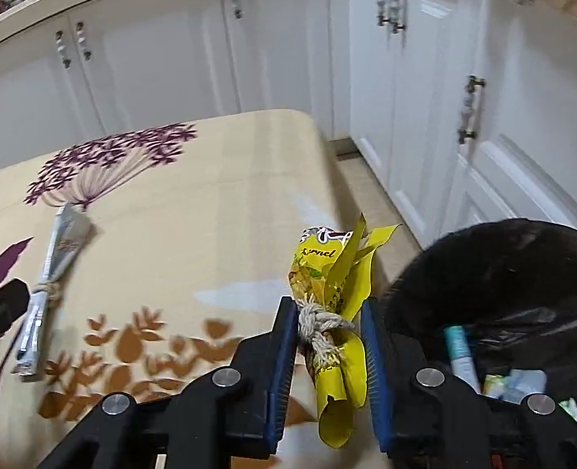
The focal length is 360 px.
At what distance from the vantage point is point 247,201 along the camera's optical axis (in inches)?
8.63

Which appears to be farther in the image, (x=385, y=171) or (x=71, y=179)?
(x=385, y=171)

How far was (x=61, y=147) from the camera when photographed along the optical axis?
39.10 inches

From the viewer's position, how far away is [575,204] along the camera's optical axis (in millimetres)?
331

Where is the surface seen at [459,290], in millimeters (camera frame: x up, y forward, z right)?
(-52, 301, 153)

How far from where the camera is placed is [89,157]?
0.291 meters

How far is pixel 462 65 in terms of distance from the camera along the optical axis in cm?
48.4

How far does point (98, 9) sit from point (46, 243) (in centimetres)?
86.4

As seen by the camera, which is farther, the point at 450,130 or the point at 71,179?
the point at 450,130

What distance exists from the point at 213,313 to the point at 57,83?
3.466 feet

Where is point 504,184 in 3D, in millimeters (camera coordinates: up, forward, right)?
(72, 467, 318)

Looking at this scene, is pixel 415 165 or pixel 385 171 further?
pixel 385 171

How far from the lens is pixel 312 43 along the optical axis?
0.952 m

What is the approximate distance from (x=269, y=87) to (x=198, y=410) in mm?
1078

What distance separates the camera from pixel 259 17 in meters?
0.868

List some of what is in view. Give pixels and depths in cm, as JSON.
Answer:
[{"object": "black bag", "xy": [536, 275], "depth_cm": 28.2}, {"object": "yellow wrapper", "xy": [329, 305], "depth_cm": 11.6}]

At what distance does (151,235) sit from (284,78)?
0.938m

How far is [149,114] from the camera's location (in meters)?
1.008
